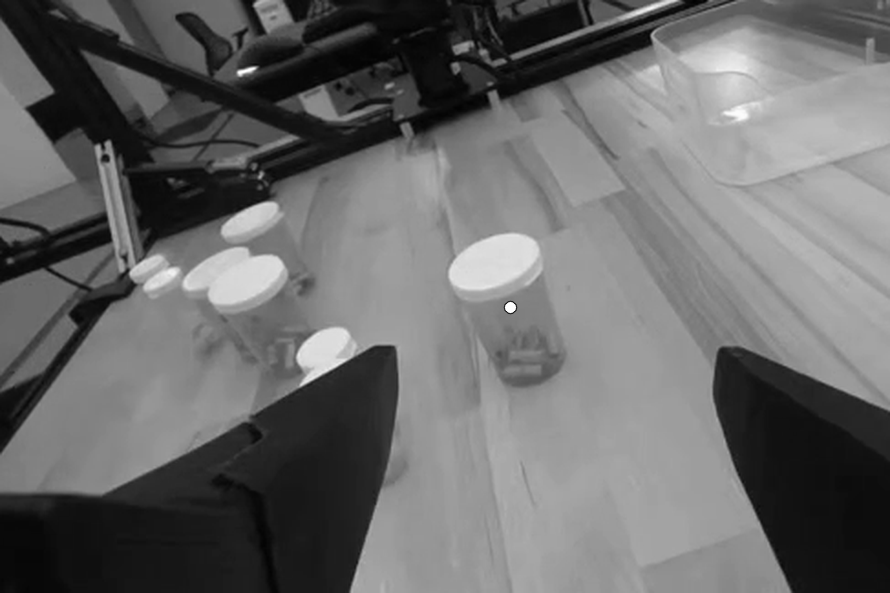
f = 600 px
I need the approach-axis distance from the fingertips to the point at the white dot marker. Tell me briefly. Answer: Estimated 15.4 cm.
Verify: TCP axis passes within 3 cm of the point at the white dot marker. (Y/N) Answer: N
